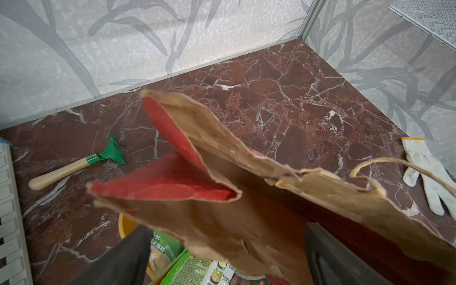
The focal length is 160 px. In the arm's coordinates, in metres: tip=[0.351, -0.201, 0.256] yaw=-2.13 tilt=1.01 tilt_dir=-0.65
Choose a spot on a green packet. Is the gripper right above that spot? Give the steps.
Green packet: at (192, 271)
Spot straight below the gripper: (208, 239)
Error right in the picture ~ -0.022 m
Error up in the picture ~ -0.035 m
Picture right, in the arm's axes = (cos(yaw), sin(yaw)) = (cos(-2.13), sin(-2.13)) = (-0.531, -0.848)
Picture up, in the arm's axes = (-sin(yaw), cos(yaw)) = (0.848, -0.531)
Move = error right * picture right + error up * picture up = -0.022 * (-0.531, -0.848) + (-0.035) * (0.848, -0.531) = (-0.018, 0.037) m
Goal = tip + move = (0.351, -0.201) + (-0.018, 0.037) = (0.333, -0.164) m
Length of the move = sqrt((-0.018)**2 + 0.037**2) = 0.041 m
Lined up (within 0.02 m)? 0.041 >= 0.02, so no
